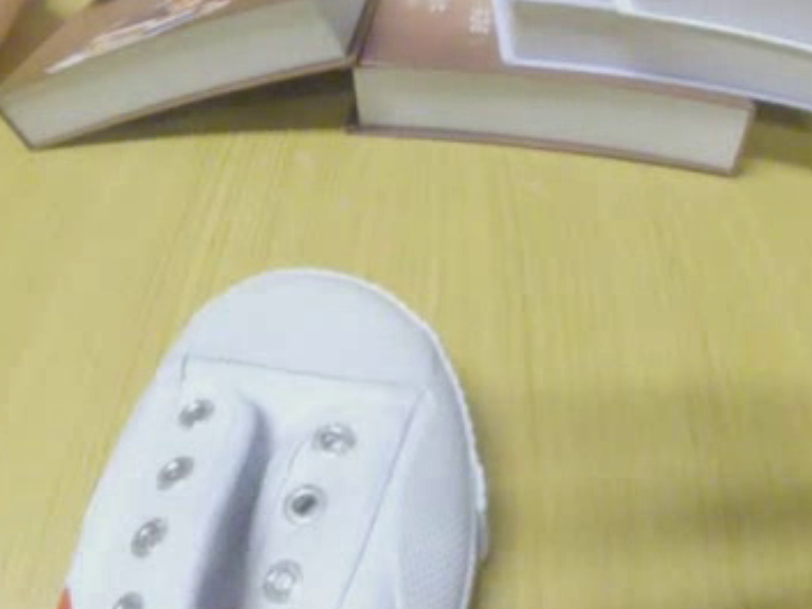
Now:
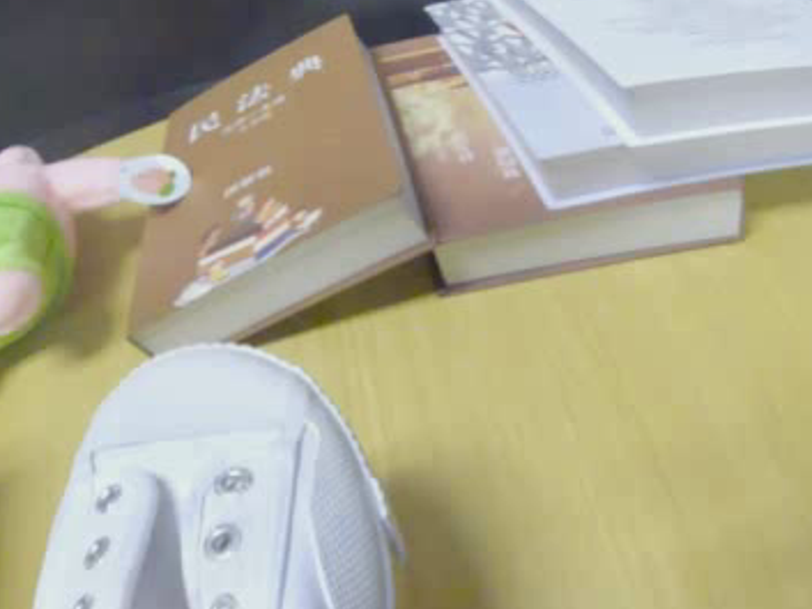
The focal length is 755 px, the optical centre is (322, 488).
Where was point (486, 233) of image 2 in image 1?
[418, 68]
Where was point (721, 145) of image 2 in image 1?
[738, 54]
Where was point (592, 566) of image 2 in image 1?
hidden
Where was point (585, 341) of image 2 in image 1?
[486, 210]
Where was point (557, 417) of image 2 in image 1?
[410, 277]
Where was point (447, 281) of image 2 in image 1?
[361, 118]
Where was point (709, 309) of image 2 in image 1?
[656, 220]
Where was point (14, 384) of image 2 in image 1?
out of view
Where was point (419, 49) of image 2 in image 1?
out of view
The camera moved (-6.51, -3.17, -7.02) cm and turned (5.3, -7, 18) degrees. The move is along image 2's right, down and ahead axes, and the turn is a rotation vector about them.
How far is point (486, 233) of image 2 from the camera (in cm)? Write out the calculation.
Match in image 1: (418, 68)
Lens distortion: too large to triangulate
Estimated depth ≈ 33.0 cm
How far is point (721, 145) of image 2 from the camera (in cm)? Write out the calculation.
Match in image 1: (738, 54)
Lens distortion: too large to triangulate
Estimated depth ≈ 27.5 cm
